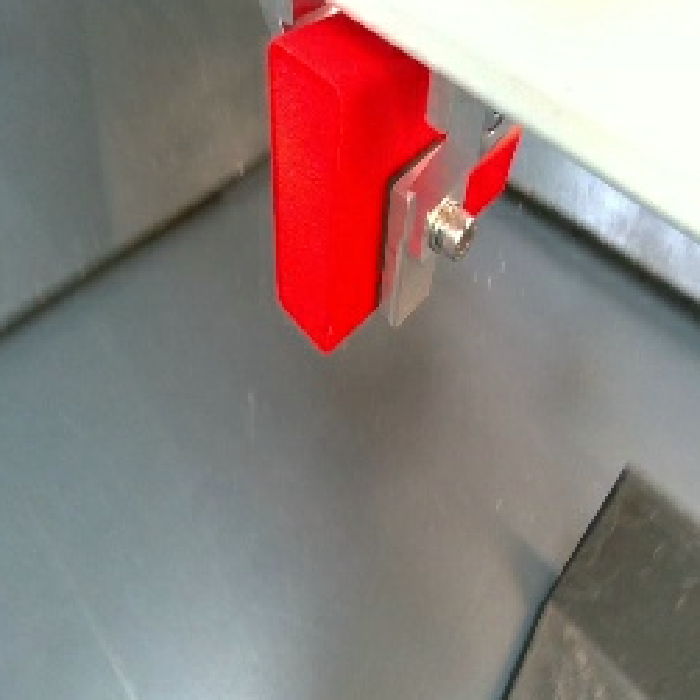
Question: Work out how far the surface at (188,263) is from the camera's viewpoint. Use centimetres.
Answer: 21.2 cm from the camera.

Question: Would you say the surface at (667,397) sits under 50 cm away from the camera?
Answer: Yes

Question: What's the distance from my viewpoint to the surface at (207,511)? Use centimetres.
Answer: The depth is 15.2 cm.

